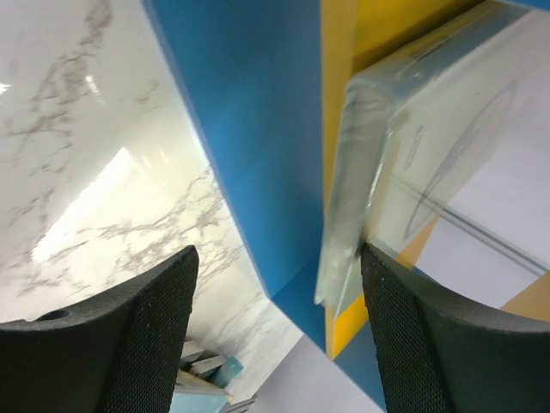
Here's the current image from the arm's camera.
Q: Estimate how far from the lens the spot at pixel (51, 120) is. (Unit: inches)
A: 7.2 in
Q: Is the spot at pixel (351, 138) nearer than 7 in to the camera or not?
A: Yes
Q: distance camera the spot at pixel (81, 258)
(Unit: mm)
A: 247 mm
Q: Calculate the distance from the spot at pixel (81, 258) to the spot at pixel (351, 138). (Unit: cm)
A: 22.7 cm
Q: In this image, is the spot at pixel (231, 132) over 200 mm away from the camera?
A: Yes
